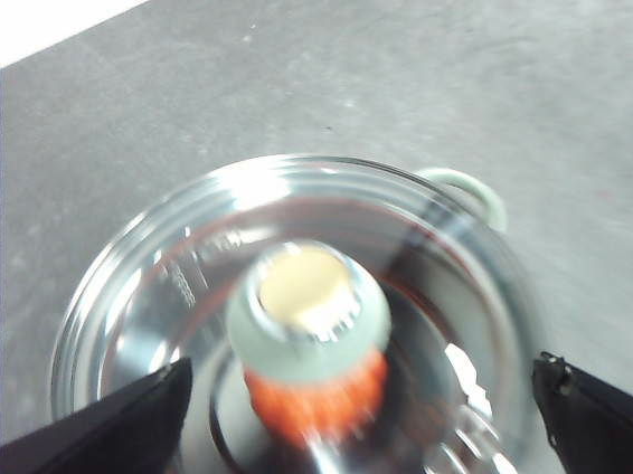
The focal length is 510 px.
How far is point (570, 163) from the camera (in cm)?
50.5
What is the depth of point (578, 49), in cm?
59.2
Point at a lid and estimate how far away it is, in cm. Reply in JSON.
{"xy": [419, 442], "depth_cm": 32.4}
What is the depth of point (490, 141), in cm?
51.6
